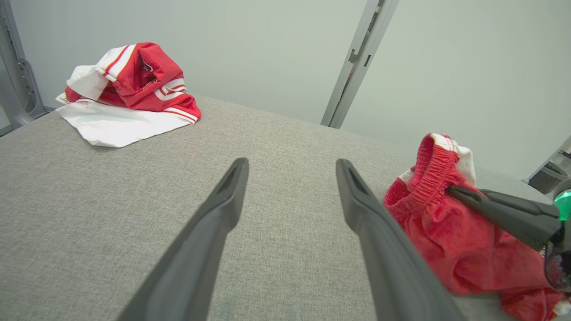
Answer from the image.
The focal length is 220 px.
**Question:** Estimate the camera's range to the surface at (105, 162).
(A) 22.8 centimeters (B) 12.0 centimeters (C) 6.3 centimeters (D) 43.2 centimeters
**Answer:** A

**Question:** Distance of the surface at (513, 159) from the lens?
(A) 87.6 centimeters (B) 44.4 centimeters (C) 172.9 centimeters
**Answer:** A

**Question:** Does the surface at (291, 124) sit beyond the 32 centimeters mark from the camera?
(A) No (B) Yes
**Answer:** B

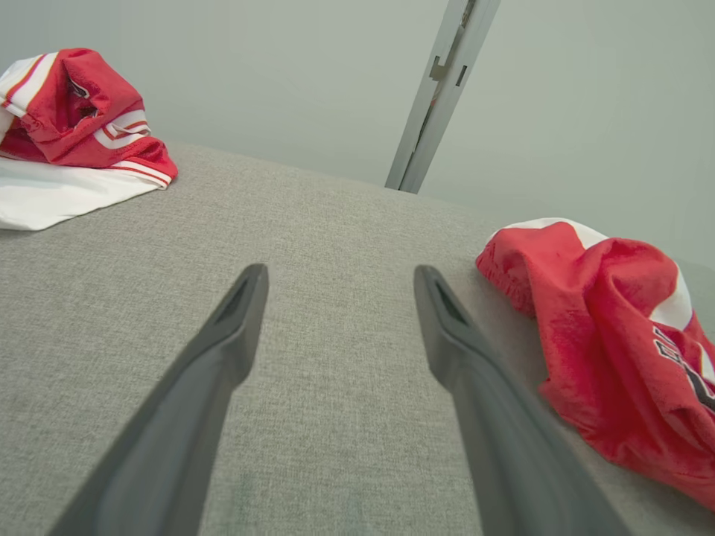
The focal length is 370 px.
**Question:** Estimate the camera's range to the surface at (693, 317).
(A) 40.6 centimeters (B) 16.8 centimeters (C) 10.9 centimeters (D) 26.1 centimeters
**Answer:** D

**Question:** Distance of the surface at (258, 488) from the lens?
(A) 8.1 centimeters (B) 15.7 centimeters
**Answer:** B

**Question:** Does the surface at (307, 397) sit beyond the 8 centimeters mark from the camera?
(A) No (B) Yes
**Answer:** B

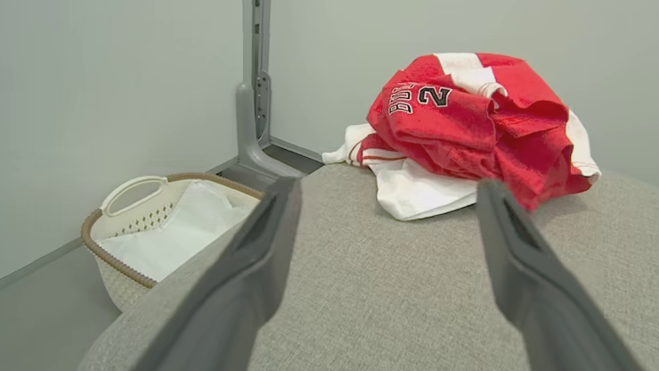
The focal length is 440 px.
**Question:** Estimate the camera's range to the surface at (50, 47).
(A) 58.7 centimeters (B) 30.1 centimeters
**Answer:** A

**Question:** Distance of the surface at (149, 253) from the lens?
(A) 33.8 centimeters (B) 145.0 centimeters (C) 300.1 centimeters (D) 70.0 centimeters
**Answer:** D

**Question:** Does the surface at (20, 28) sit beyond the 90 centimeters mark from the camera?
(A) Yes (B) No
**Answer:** B

